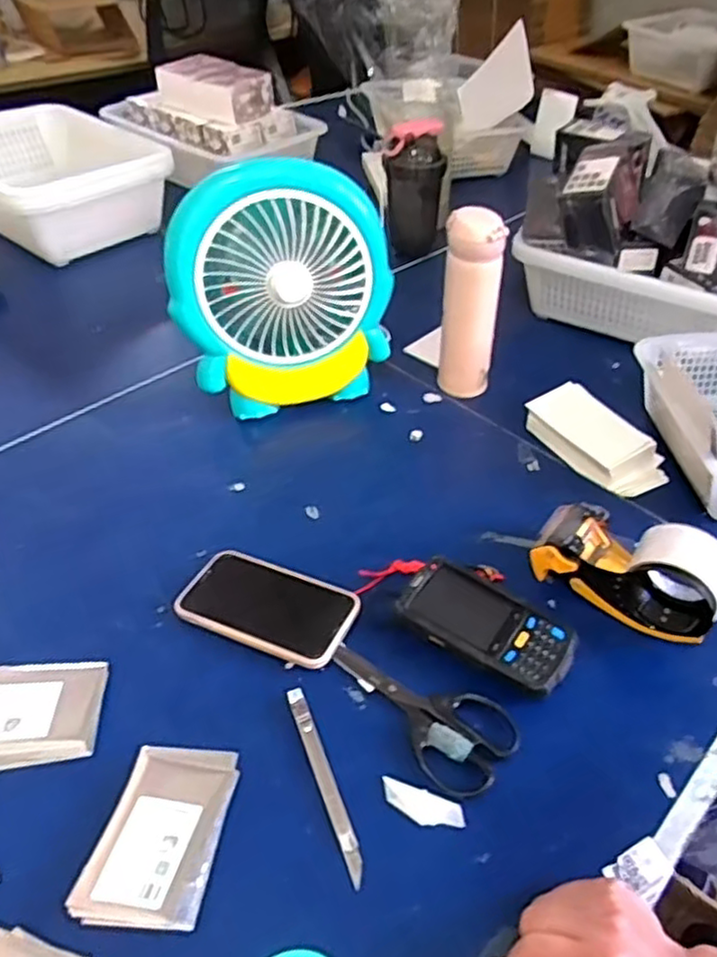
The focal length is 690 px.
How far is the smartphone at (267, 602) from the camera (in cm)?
60.8
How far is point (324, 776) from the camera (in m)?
0.505
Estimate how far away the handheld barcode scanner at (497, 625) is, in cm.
59.2
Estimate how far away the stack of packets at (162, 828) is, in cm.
47.0
